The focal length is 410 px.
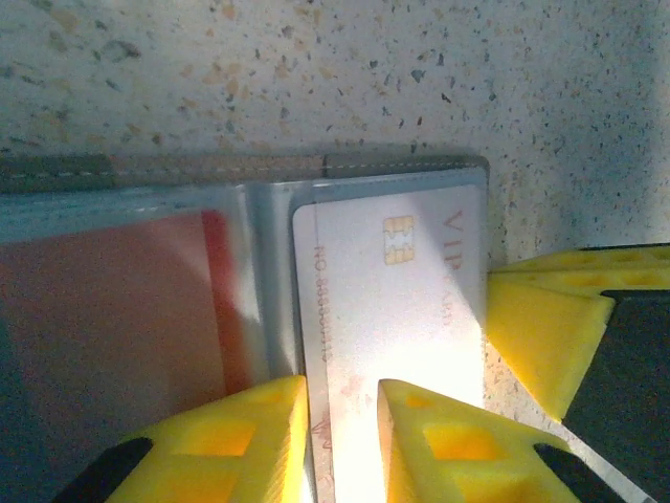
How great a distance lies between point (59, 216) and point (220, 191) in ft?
0.088

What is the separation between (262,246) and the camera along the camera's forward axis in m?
0.084

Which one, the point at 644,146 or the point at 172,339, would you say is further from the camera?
the point at 644,146

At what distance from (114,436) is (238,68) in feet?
0.242

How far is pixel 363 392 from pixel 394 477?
3.3 centimetres

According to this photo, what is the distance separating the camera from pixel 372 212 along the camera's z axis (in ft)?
0.318

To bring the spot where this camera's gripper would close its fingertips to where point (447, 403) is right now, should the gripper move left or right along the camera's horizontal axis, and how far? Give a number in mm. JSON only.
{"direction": "right", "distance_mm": 20}

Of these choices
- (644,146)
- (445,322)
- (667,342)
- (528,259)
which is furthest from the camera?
(644,146)

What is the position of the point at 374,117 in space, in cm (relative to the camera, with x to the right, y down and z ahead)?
(1.0, -3.3, 10.2)

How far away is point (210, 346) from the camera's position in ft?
0.264

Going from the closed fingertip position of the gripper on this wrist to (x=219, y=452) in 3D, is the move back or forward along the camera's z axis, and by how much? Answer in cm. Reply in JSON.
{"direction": "back", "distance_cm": 2.2}

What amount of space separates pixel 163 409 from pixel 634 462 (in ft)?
0.354

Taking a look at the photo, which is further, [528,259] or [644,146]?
[644,146]

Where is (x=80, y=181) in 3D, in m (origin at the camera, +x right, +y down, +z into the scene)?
(-0.044, -0.012, 0.070)

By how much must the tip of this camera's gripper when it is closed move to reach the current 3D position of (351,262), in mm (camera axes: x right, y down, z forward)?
(3, -32, 2)

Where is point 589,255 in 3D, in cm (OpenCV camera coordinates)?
(8.0, 0.1, 12.7)

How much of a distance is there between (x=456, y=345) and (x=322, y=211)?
60mm

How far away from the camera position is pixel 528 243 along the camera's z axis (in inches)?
5.77

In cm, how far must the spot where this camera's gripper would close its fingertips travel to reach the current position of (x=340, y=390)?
0.5

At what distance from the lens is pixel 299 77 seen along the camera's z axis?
89 mm

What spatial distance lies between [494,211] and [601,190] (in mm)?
72

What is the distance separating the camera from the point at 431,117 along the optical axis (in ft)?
0.369

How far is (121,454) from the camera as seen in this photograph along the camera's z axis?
60 mm

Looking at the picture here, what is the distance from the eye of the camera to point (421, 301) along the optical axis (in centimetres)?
10.8

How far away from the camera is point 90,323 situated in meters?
0.067

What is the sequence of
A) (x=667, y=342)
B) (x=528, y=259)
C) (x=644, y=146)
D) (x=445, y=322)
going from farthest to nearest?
(x=644, y=146)
(x=528, y=259)
(x=445, y=322)
(x=667, y=342)
